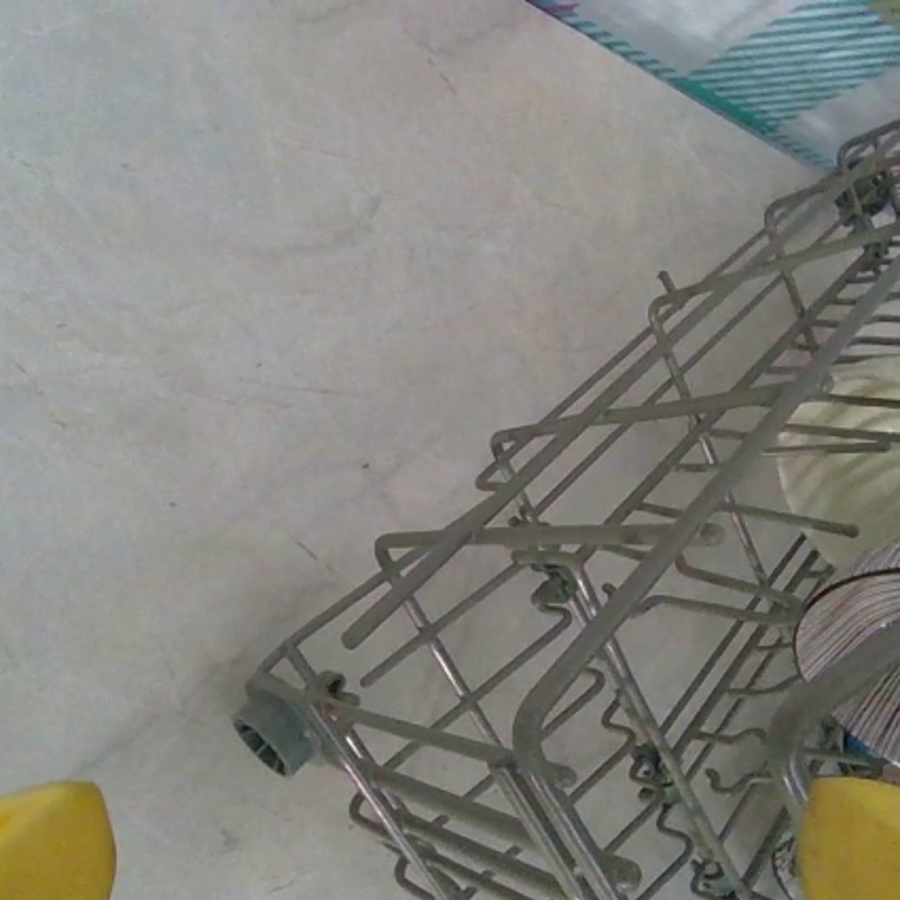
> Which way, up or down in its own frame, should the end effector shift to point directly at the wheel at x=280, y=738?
down
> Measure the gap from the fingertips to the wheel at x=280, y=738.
17.2 cm
